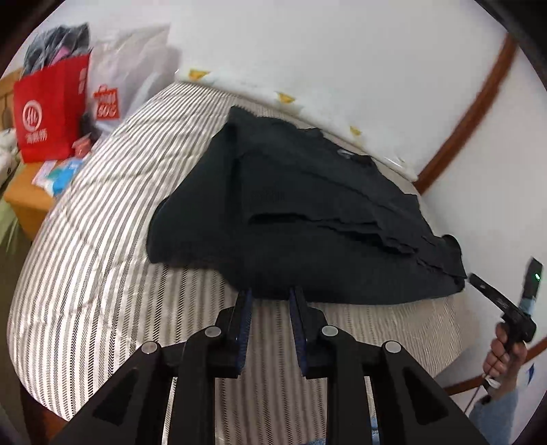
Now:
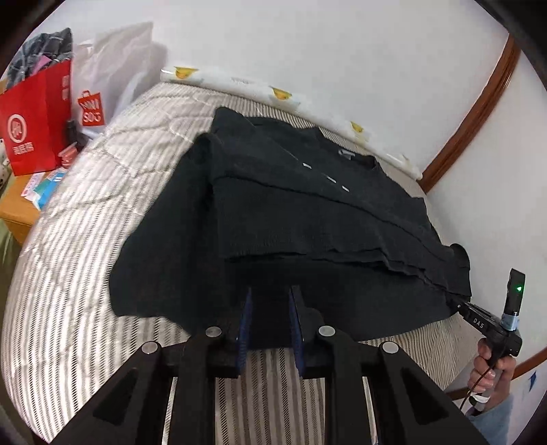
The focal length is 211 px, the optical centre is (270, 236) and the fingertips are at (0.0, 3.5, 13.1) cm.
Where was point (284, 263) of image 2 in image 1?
[296, 227]
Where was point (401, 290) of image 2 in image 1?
[396, 266]
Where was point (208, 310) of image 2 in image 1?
[232, 266]
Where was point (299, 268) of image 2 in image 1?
[307, 235]
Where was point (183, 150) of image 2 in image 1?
[203, 140]
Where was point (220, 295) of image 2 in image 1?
[240, 256]
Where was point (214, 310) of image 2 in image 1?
[237, 265]
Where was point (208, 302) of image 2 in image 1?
[230, 261]
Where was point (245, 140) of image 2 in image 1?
[261, 131]
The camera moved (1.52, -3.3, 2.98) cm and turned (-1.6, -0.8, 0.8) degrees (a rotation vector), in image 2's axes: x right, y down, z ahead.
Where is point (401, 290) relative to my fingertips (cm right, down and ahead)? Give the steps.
Match in image 1: (396, 266)
Lens distortion: too large to triangulate
Depth ~ 21.2 cm
Right of the camera ~ 15.8 cm
Down from the camera ~ 6.4 cm
From the fingertips = (right, down, depth) - fingertips = (15.8, 6.4, 21.2) - (0.0, 3.5, 13.1) = (15.8, 2.9, 8.1) cm
Between the fingers? no
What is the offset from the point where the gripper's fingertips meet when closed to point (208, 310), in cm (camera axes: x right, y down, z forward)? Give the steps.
Match in image 1: (232, 266)
Lens distortion: too large to triangulate
Depth ~ 13.6 cm
Right of the camera ~ -4.3 cm
Down from the camera ~ 5.1 cm
From the fingertips = (right, down, depth) - fingertips = (-4.3, 5.1, 13.6) - (0.0, 3.5, 13.1) = (-4.3, 1.6, 0.5) cm
Between the fingers? maybe
